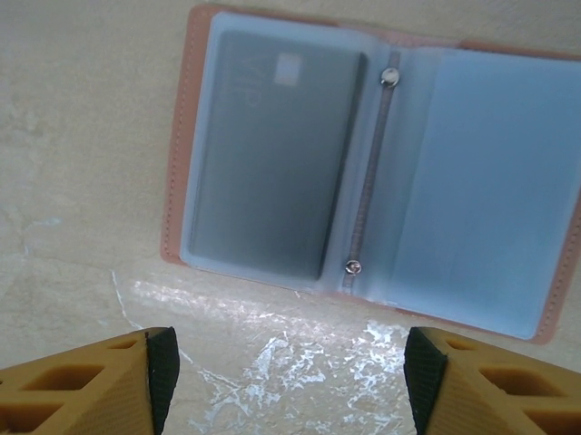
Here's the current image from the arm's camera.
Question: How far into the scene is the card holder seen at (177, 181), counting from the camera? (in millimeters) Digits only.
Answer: 152

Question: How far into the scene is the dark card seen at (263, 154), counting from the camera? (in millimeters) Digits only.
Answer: 135

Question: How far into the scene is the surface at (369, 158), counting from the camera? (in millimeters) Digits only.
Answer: 134

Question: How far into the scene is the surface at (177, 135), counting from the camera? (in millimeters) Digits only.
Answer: 149

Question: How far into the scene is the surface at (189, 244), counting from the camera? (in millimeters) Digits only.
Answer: 145

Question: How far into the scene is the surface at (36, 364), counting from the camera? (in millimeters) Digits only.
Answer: 70

